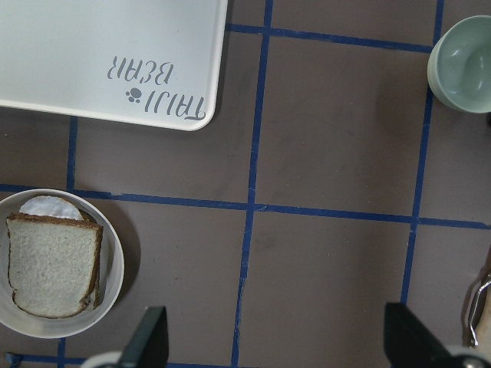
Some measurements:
[request] Quick one: depth of the plate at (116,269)? [millimetres]
[reply] 490
[request] Relative to where the hand is now, is the plate left or right?
[reply] left
[request] Estimate how far from the lens the bread is. [millimetres]
[reply] 455
